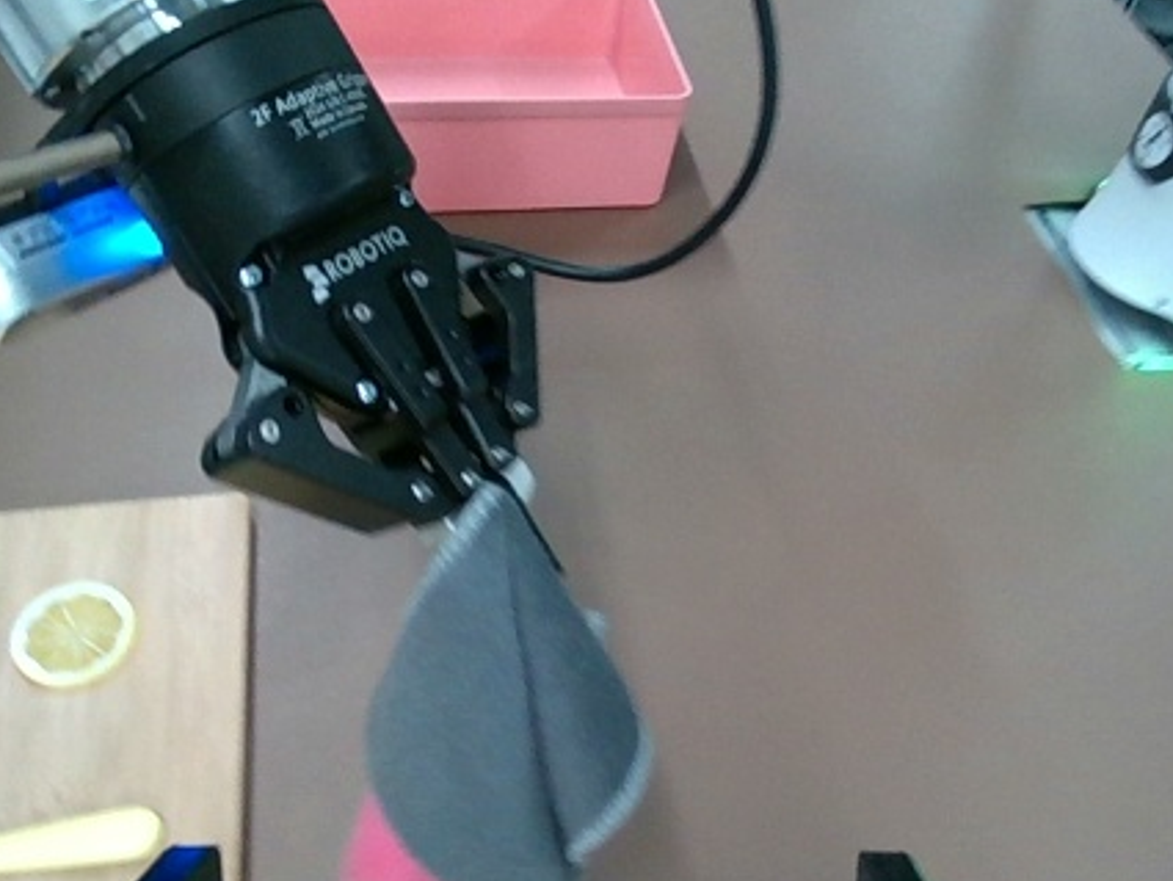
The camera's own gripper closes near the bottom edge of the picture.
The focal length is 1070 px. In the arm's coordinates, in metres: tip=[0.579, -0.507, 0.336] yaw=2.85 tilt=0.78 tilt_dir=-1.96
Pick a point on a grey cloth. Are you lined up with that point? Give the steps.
Grey cloth: pixel (509, 749)
Where the gripper would land if lowered straight down: below the image
Offset right in the image ≈ -0.009 m
Offset up in the image ≈ 0.081 m
Image right, in the arm's axes = (cos(yaw), sin(yaw)) = (cos(2.85), sin(2.85)) = (-0.958, 0.287)
Image up, in the arm's axes = (-sin(yaw), cos(yaw)) = (-0.287, -0.958)
Move = offset right × image right + offset up × image up = -0.009 × (-0.958, 0.287) + 0.081 × (-0.287, -0.958) = (-0.015, -0.080) m
Goal = tip + move = (0.579, -0.507) + (-0.015, -0.080) = (0.564, -0.587) m
Length of the move = √((-0.015)² + (-0.080)²) = 0.081 m
Lined up (within 0.02 m)? 0.081 ≥ 0.02, so no
